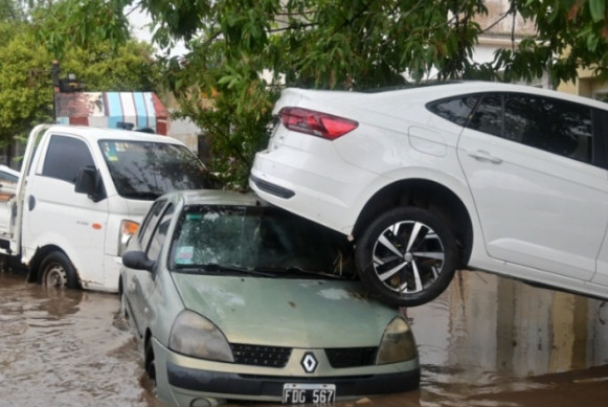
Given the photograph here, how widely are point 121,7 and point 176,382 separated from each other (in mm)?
4632

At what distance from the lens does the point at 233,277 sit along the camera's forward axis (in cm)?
693

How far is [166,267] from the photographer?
23.1 ft

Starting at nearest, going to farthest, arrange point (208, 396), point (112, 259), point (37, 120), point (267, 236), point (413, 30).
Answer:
point (208, 396)
point (267, 236)
point (413, 30)
point (112, 259)
point (37, 120)

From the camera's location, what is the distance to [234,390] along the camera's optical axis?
608 centimetres

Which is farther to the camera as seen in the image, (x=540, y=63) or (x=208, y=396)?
(x=540, y=63)

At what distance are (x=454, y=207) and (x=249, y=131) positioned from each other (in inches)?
152

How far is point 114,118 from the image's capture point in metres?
21.3

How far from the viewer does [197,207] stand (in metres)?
7.50

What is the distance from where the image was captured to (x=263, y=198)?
22.6 ft

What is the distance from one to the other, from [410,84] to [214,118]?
145 inches

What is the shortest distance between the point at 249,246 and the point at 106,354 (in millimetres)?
2016

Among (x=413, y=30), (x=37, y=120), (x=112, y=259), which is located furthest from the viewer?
(x=37, y=120)

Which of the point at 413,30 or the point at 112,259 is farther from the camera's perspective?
the point at 112,259

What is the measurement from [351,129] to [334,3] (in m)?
3.33

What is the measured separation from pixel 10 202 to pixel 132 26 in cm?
304

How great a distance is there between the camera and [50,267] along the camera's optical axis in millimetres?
11664

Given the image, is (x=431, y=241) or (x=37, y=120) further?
(x=37, y=120)

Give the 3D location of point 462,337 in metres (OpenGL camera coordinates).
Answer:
(1.54, -1.30, -9.34)

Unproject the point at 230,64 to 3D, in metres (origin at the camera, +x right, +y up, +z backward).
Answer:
(-0.71, 1.35, -9.33)

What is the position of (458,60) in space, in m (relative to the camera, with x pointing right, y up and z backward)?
(1.55, 1.43, -9.54)

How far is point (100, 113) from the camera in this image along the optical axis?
2182 cm

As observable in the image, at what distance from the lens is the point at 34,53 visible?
96.1 ft
